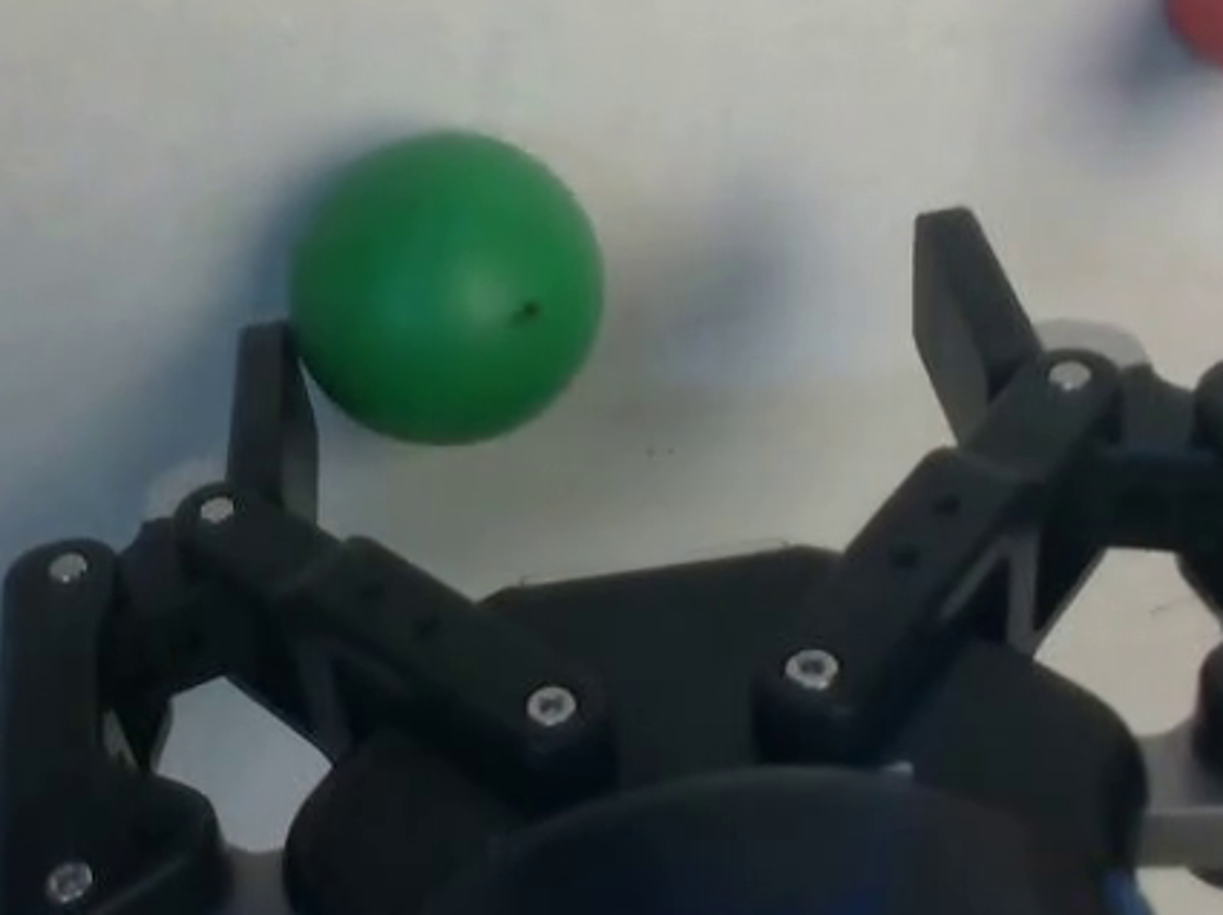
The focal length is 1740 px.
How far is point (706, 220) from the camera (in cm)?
27.0
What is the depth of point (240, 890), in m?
0.152
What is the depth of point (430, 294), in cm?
21.9
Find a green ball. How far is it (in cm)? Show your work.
Pixel: (447, 271)
Endpoints: (446, 133), (446, 441)
Apparent size = 441 - 133 = 308 px
Real size ≈ 4.0 cm
Distance from the camera = focal length × real size / apparent size = 1740 × 4.0 / 308 = 22.6 cm
